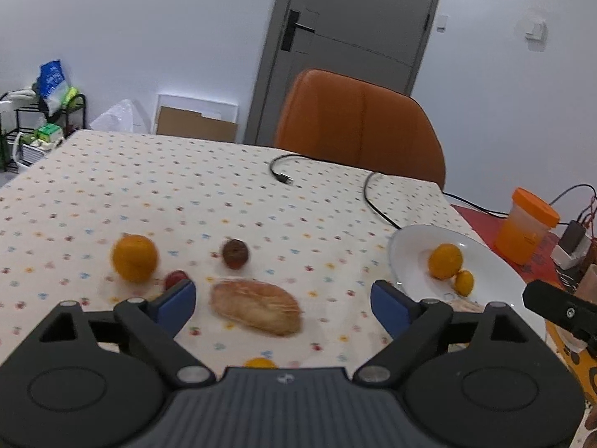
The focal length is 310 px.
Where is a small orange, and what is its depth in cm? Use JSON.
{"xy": [134, 255], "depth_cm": 21.0}
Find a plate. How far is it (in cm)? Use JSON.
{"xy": [413, 244], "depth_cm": 32.2}
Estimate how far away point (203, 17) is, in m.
1.344
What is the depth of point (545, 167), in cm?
73.3
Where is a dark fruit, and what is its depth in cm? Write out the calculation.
Pixel: (236, 251)
Opposite edges: (225, 243), (245, 264)
Size in the image = sqrt((245 - 225)^2 + (264 - 243)^2) = 29 px
Actual size: about 2.5 cm
Distance from the camera = focal length * actual size / size in the image = 310 * 2.5 / 29 = 26.7 cm
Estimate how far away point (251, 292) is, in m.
0.224
